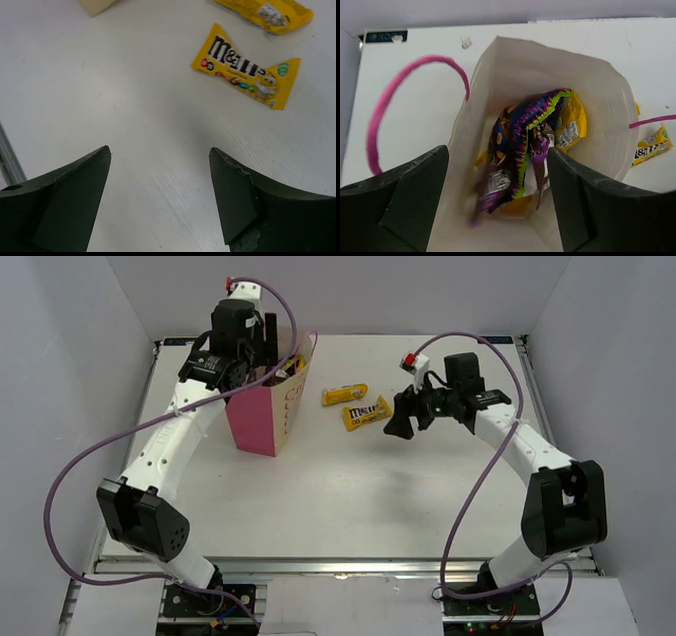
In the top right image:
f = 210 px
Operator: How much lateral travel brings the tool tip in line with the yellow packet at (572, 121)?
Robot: 3.5 inches to the right.
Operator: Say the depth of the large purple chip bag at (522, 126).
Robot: 10.6 inches.
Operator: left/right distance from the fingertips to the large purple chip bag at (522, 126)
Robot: 1.1 inches to the right.
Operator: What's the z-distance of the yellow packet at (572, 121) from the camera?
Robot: 10.1 inches.
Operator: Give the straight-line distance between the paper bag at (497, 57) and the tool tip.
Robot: 4.8 inches.
